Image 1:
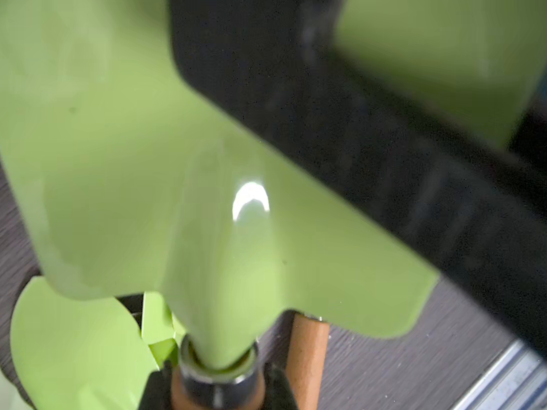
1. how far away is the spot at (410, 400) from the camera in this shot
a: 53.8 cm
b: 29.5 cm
b
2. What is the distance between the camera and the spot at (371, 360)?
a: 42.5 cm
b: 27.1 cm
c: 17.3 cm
b
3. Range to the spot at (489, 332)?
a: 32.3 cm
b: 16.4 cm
a
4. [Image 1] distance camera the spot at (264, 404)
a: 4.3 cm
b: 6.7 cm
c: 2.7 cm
b
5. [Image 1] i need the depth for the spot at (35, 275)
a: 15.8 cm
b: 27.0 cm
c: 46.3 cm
a
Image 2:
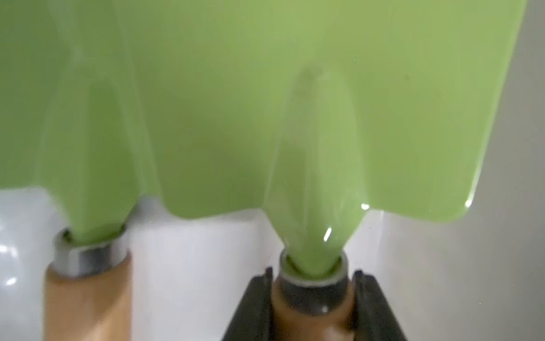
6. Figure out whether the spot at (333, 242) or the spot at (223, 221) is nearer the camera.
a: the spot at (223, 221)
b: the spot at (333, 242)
b
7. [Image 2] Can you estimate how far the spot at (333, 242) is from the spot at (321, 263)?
0.5 cm
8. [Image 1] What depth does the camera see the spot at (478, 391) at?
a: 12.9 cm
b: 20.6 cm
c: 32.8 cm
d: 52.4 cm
c
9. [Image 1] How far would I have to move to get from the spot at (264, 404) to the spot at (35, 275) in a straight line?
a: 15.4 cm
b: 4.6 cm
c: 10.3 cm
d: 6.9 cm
a
